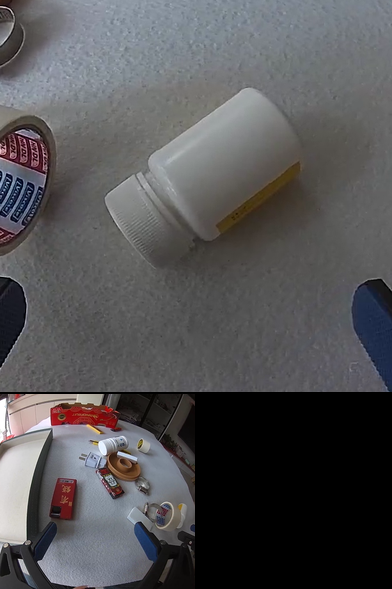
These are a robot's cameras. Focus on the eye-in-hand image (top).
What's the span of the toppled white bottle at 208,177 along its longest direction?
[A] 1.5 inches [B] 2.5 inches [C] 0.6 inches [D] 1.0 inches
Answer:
B
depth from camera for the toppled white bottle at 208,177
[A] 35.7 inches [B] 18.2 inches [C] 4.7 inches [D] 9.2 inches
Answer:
C
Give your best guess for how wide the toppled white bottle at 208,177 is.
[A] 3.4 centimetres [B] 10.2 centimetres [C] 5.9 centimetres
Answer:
A
